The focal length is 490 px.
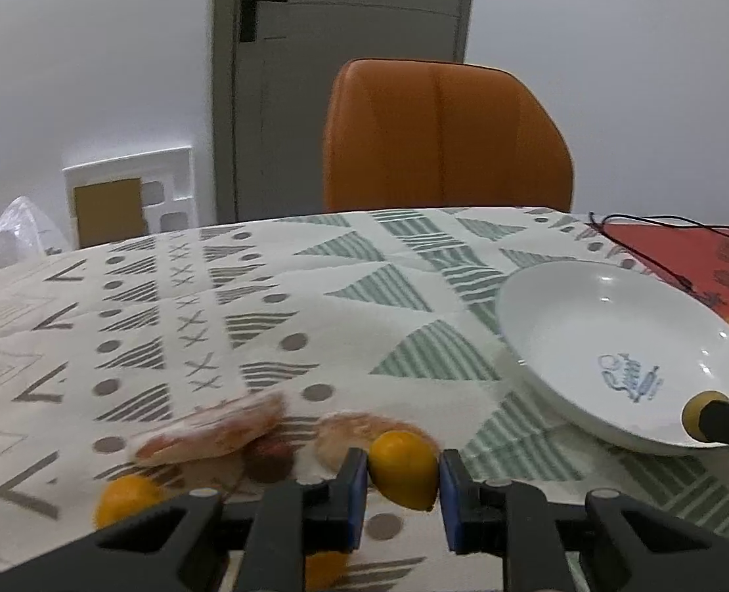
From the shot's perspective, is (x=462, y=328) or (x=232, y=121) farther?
(x=232, y=121)

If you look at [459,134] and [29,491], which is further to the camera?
[459,134]

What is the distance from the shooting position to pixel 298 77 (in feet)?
4.975

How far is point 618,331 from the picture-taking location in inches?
13.40

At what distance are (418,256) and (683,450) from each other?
0.277 meters

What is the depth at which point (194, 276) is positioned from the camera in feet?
1.285

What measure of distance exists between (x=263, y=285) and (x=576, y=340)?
0.238 m

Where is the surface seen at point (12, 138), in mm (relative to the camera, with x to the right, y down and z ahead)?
(-1191, -560, 1264)

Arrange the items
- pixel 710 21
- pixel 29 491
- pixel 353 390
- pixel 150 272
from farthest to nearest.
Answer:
pixel 710 21 → pixel 150 272 → pixel 353 390 → pixel 29 491

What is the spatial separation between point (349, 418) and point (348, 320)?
0.336 feet

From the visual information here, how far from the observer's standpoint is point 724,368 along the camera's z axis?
28.2cm

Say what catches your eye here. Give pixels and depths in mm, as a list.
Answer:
- orange fruit [403, 468]: 132 mm
- grey door [346, 39]: 1491 mm
- orange chair [444, 137]: 802 mm
- desk [50, 380]: 270 mm
- plain white wall [707, 71]: 734 mm

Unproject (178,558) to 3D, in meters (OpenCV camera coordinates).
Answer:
(-0.030, 0.040, 0.065)

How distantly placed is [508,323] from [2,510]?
12.46 inches

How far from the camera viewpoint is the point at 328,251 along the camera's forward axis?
429 millimetres

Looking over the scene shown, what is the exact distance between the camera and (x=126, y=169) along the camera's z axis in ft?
4.770

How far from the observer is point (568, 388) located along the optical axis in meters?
0.286

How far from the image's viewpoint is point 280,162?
5.395ft
